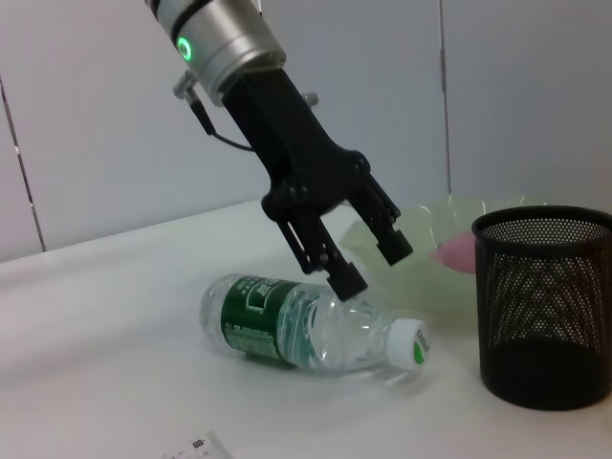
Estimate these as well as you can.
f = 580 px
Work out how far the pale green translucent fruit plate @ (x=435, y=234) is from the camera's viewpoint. 610 mm.
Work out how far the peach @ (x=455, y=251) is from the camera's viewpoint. 488 mm.
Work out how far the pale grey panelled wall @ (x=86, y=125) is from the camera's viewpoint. 837 mm.
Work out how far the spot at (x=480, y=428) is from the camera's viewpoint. 334 mm.
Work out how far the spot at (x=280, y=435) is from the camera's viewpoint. 349 mm.
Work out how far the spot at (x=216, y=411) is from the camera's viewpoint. 384 mm.
